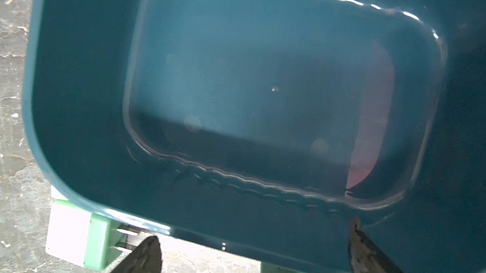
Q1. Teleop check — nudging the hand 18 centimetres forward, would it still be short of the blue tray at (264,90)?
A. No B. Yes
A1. A. No

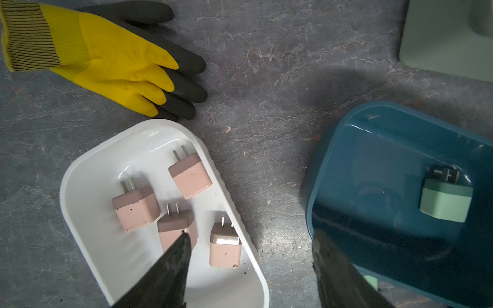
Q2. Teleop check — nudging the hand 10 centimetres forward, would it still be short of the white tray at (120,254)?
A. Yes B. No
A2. B. No

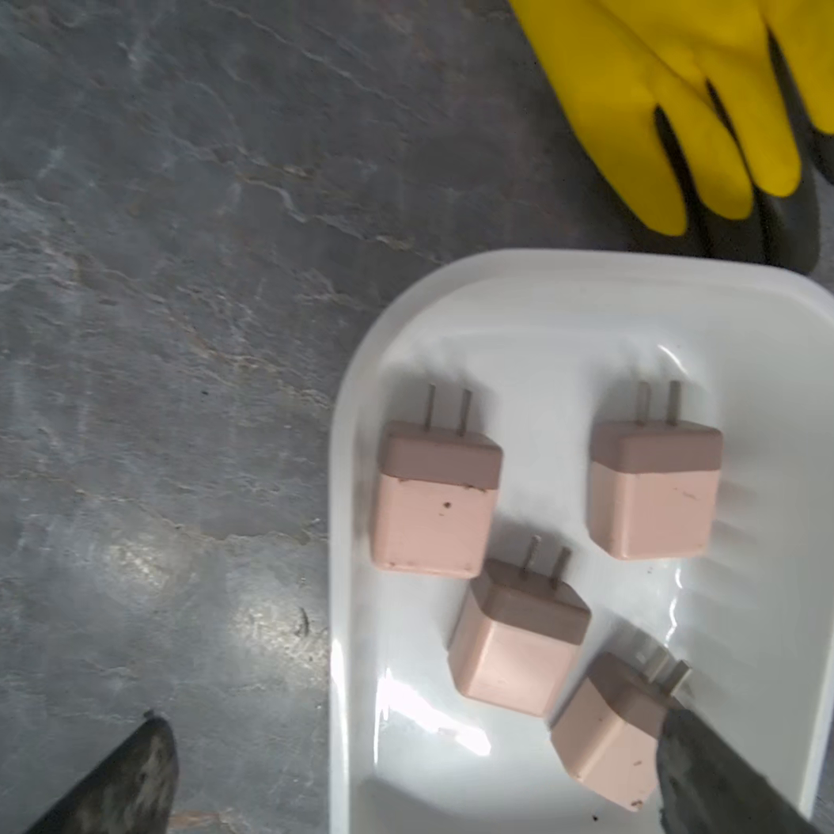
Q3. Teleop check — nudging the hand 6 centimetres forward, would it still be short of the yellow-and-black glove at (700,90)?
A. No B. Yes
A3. B. Yes

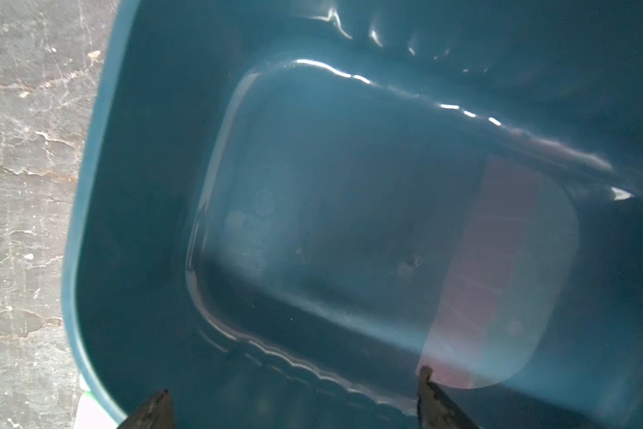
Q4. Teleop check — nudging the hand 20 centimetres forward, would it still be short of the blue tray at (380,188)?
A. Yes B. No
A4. B. No

